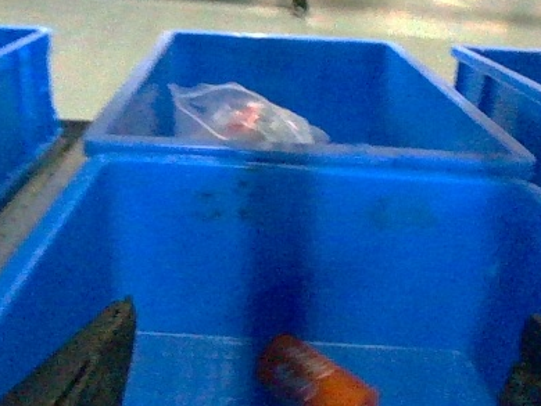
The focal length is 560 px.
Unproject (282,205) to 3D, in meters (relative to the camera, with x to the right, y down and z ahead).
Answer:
(0.009, 0.002, 0.416)

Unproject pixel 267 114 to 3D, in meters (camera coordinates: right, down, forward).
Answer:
(-0.004, -0.103, 0.649)

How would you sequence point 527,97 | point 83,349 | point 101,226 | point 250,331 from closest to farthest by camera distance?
point 83,349, point 101,226, point 250,331, point 527,97

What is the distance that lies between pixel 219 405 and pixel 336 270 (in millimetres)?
133

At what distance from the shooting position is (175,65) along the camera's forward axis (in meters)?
0.789

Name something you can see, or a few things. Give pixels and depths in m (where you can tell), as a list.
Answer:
- clear plastic bag [242,117]
- orange cap [321,390]: 0.383 m

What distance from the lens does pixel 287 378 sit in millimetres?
398

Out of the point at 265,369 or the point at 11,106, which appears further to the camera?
the point at 11,106

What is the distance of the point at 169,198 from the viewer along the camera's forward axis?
16.07 inches

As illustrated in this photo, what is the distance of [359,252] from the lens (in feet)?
1.420

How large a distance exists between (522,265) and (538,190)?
2.15 inches

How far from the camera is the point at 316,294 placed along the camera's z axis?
446 millimetres

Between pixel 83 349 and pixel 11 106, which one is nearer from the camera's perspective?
pixel 83 349

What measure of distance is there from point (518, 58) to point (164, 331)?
2.221 ft

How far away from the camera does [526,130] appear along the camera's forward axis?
647mm

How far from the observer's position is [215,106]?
0.654 m

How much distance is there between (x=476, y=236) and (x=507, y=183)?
0.149ft

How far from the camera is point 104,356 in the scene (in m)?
0.084
